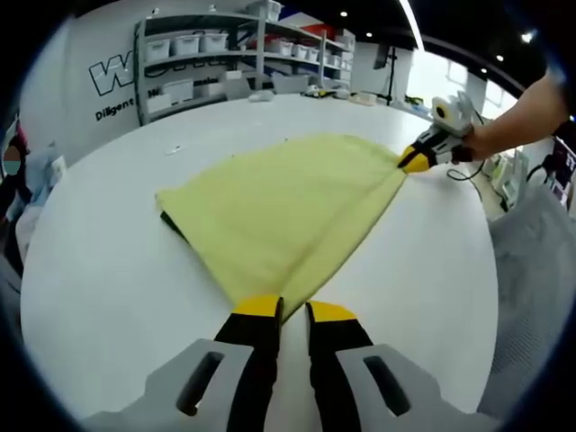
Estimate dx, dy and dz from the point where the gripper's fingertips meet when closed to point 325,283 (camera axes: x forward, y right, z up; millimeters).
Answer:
(13, 28, -2)

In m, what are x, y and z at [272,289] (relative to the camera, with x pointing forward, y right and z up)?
(0.126, -0.014, -0.052)

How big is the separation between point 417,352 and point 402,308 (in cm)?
4.0

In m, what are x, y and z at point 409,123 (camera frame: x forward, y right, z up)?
(0.801, 0.633, 0.492)

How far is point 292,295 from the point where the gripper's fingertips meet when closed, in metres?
0.008

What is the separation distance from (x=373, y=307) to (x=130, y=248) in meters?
0.233

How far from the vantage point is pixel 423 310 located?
0.376 feet

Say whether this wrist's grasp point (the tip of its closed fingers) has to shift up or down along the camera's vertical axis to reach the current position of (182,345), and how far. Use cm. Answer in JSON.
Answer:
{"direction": "down", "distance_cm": 3.7}

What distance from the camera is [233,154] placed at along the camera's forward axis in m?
0.301

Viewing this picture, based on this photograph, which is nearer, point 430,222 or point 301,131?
point 430,222

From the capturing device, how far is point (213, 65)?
6.228 ft

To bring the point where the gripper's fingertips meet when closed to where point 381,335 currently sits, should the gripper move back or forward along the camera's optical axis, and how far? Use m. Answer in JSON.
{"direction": "back", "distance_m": 0.020}

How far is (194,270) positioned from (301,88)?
5.574 ft

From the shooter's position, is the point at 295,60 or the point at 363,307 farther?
the point at 295,60

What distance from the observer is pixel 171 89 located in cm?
142.2

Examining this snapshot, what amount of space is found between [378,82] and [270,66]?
309.4cm

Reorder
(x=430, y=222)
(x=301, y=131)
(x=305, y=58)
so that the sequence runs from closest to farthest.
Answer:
1. (x=430, y=222)
2. (x=301, y=131)
3. (x=305, y=58)

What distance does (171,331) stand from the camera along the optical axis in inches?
3.77

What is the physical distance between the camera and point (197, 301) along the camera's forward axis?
118 mm

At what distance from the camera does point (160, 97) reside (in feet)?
4.199

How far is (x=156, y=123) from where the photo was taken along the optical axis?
0.607 meters

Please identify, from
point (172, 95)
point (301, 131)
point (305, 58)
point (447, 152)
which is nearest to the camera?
point (447, 152)

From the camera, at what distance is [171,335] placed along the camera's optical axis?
9.4 centimetres

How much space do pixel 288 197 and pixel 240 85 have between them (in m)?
2.314

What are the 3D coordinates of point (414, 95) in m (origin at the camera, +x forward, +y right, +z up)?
(3.677, 3.388, 3.285)

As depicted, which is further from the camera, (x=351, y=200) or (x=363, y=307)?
(x=351, y=200)

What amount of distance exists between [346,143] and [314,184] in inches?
6.71
